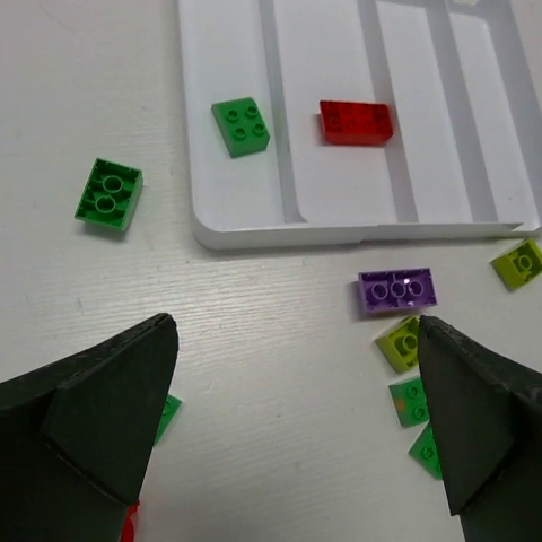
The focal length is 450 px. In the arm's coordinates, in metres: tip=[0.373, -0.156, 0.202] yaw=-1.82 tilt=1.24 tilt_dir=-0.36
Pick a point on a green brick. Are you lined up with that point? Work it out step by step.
Green brick: at (241, 125)
Going straight down, the gripper lands at: (225, 379)
Error right in the image ≈ -0.005 m, after correcting for the viewing angle (in raw pixels, the point is right of the landing spot)
Error up in the image ≈ 0.194 m
Image right, in the arm's axes = (cos(yaw), sin(yaw)) = (cos(-1.82), sin(-1.82)) = (-0.247, -0.969)
Image up, in the arm's axes = (-sin(yaw), cos(yaw)) = (0.969, -0.247)
Move = error right × image right + error up × image up = -0.005 × (-0.247, -0.969) + 0.194 × (0.969, -0.247) = (0.189, -0.043) m
New position = tip + move = (0.373, -0.156) + (0.189, -0.043) = (0.562, -0.199) m
Length of the move = √(0.189² + (-0.043)²) = 0.194 m
Lined up (within 0.02 m)? 0.194 ≥ 0.02, so no
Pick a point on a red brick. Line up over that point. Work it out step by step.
Red brick: at (356, 122)
Going straight down, the gripper lands at: (225, 379)
Error right in the image ≈ 0.091 m
Error up in the image ≈ 0.214 m
Image right, in the arm's axes = (cos(yaw), sin(yaw)) = (cos(-1.82), sin(-1.82)) = (-0.247, -0.969)
Image up, in the arm's axes = (-sin(yaw), cos(yaw)) = (0.969, -0.247)
Move = error right × image right + error up × image up = 0.091 × (-0.247, -0.969) + 0.214 × (0.969, -0.247) = (0.185, -0.141) m
New position = tip + move = (0.373, -0.156) + (0.185, -0.141) = (0.558, -0.297) m
Length of the move = √(0.185² + (-0.141)²) = 0.233 m
Already lined up (within 0.02 m)? 0.233 ≥ 0.02, so no
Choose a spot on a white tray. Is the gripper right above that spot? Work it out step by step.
White tray: at (331, 181)
Going straight down, the gripper lands at: (225, 379)
Error right in the image ≈ 0.077 m
Error up in the image ≈ 0.168 m
Image right, in the arm's axes = (cos(yaw), sin(yaw)) = (cos(-1.82), sin(-1.82)) = (-0.247, -0.969)
Image up, in the arm's axes = (-sin(yaw), cos(yaw)) = (0.969, -0.247)
Move = error right × image right + error up × image up = 0.077 × (-0.247, -0.969) + 0.168 × (0.969, -0.247) = (0.144, -0.116) m
New position = tip + move = (0.373, -0.156) + (0.144, -0.116) = (0.517, -0.272) m
Length of the move = √(0.144² + (-0.116)²) = 0.185 m
Lined up (within 0.02 m)? 0.185 ≥ 0.02, so no
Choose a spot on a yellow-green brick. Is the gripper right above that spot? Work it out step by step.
Yellow-green brick: at (519, 262)
Going straight down, the gripper lands at: (225, 379)
Error right in the image ≈ 0.249 m
Error up in the image ≈ 0.108 m
Image right, in the arm's axes = (cos(yaw), sin(yaw)) = (cos(-1.82), sin(-1.82)) = (-0.247, -0.969)
Image up, in the arm's axes = (-sin(yaw), cos(yaw)) = (0.969, -0.247)
Move = error right × image right + error up × image up = 0.249 × (-0.247, -0.969) + 0.108 × (0.969, -0.247) = (0.043, -0.268) m
New position = tip + move = (0.373, -0.156) + (0.043, -0.268) = (0.416, -0.424) m
Length of the move = √(0.043² + (-0.268)²) = 0.271 m
Lined up (within 0.02 m)? 0.271 ≥ 0.02, so no
